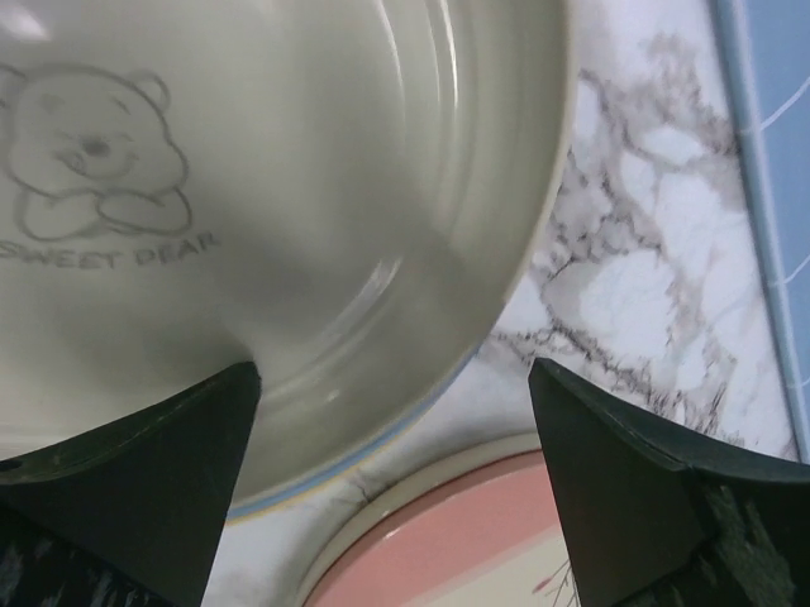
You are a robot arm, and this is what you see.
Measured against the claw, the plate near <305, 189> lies left.
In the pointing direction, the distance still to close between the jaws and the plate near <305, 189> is 3.5 cm.
